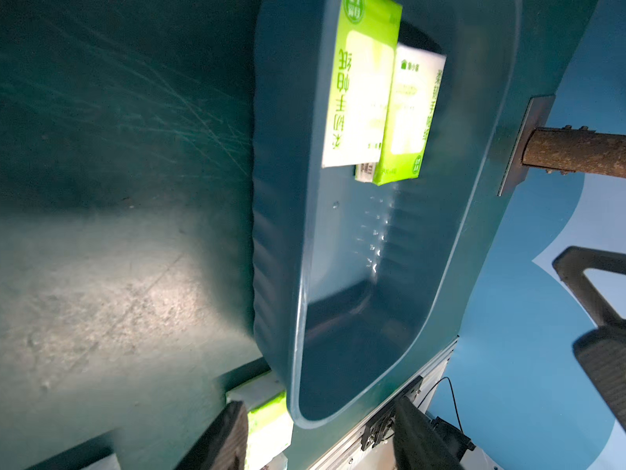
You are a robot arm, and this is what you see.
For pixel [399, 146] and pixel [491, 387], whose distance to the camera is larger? pixel [491, 387]
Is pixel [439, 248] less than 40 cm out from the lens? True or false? true
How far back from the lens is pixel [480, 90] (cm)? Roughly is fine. 17 cm
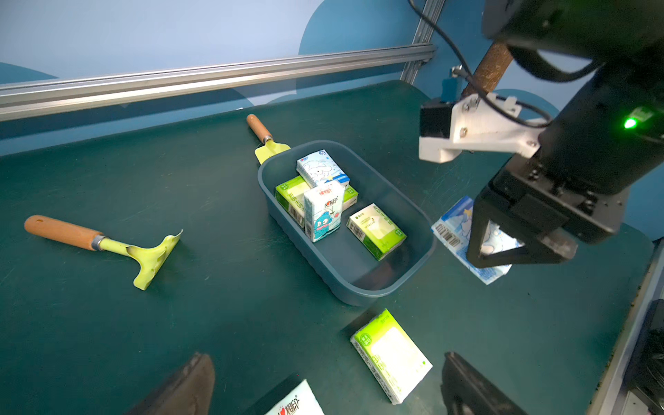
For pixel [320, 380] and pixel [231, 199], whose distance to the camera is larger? pixel [231, 199]
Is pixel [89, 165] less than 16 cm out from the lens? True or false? false
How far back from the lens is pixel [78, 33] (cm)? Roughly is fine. 33 cm
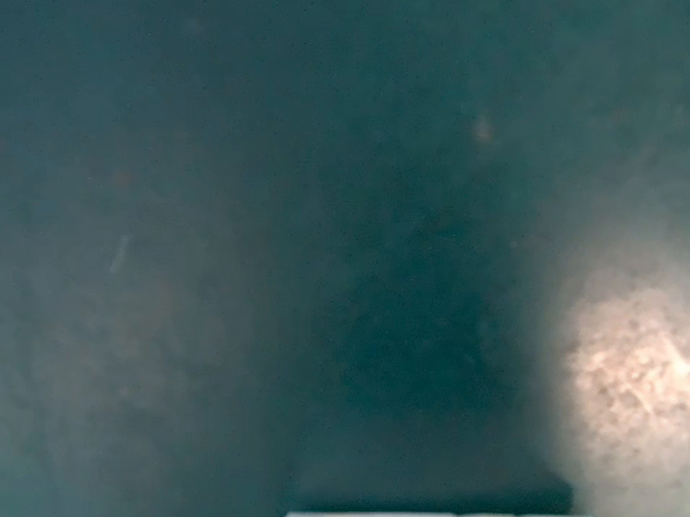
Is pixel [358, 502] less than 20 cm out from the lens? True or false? true
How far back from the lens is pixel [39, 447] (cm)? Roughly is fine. 9 cm
